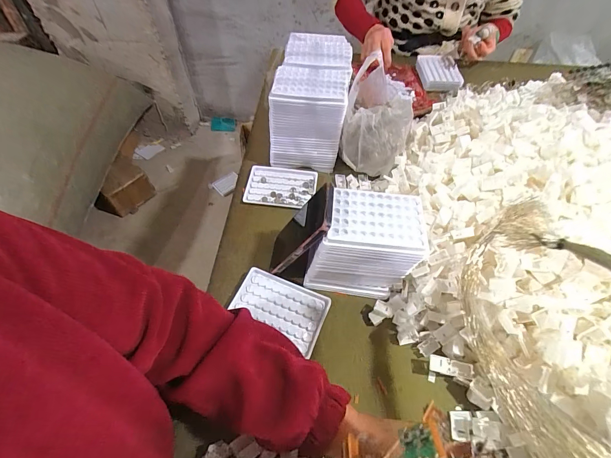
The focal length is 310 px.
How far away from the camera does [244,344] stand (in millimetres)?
314

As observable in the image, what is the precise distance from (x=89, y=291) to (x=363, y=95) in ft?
1.96

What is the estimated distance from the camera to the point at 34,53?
3.781ft

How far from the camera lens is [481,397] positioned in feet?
1.25

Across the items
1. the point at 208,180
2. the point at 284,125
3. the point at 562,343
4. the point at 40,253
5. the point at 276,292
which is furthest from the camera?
the point at 208,180

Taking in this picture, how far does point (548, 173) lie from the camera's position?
423 mm

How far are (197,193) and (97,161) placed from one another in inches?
19.14

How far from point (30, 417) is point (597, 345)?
0.51 metres

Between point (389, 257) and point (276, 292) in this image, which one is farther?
point (276, 292)

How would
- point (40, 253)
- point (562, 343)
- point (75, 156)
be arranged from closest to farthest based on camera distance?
point (40, 253) < point (562, 343) < point (75, 156)

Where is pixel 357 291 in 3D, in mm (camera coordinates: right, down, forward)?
(78, 95, 471)

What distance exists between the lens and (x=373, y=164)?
0.57 m

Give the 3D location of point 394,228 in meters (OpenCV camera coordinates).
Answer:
(0.111, -0.001, 0.393)

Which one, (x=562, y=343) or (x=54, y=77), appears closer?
(x=562, y=343)

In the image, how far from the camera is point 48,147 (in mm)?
980

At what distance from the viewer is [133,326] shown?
268mm

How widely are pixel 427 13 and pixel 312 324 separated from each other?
0.96 m

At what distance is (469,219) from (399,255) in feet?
0.42

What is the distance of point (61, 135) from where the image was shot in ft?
3.27

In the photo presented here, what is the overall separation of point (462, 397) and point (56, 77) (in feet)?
4.83

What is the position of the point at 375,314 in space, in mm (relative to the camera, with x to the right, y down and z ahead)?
(100, 122, 445)

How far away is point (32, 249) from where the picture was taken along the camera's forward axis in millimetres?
215
